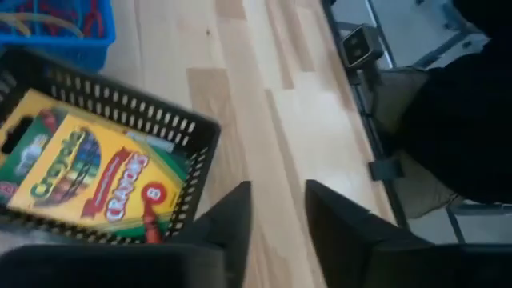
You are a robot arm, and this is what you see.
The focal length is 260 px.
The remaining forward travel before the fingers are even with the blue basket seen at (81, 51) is 0.115 m.
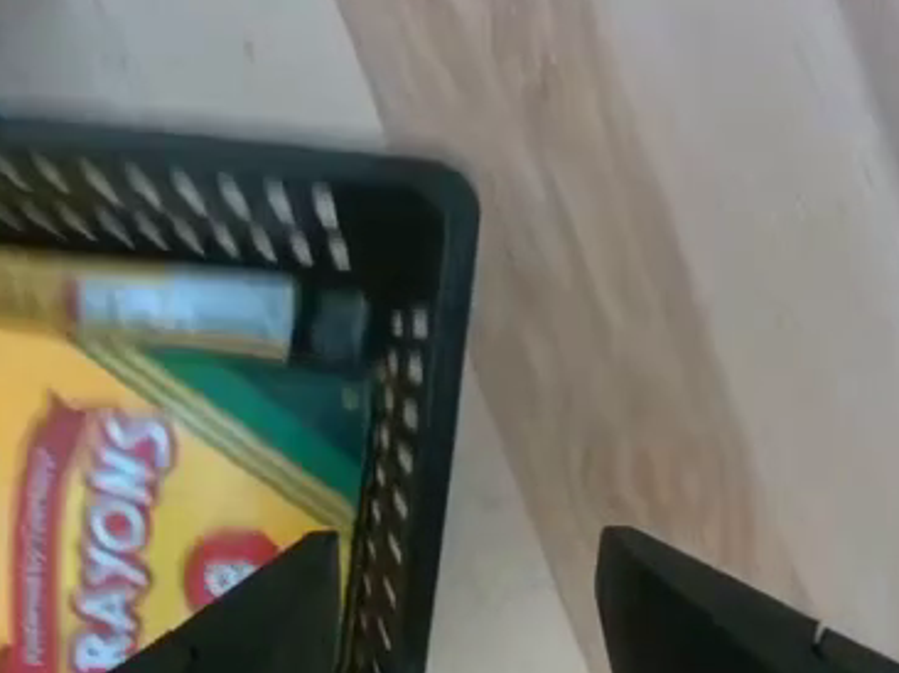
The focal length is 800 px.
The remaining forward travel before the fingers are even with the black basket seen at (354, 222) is 0.022 m.
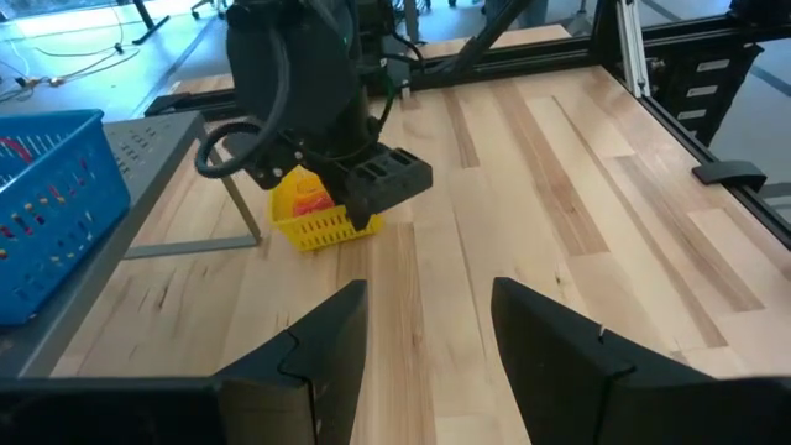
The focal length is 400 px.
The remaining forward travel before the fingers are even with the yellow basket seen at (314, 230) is 0.270 m.
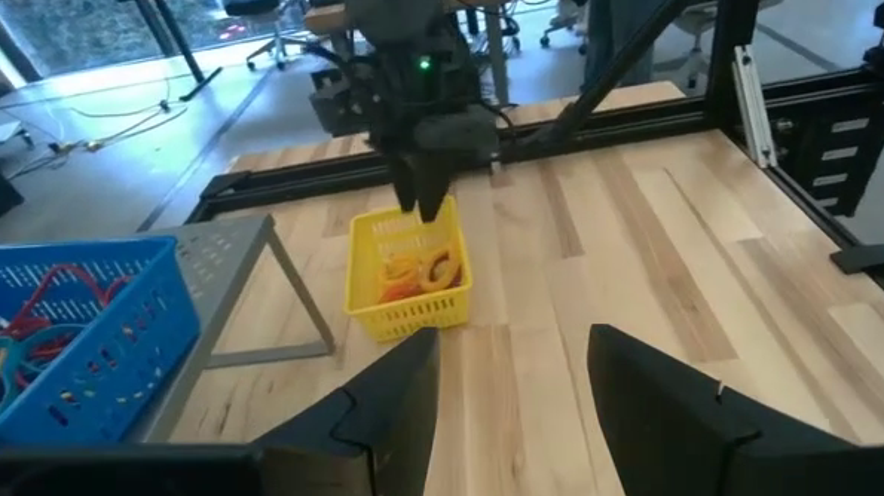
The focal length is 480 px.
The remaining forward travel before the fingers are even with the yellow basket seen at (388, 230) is 0.397 m.
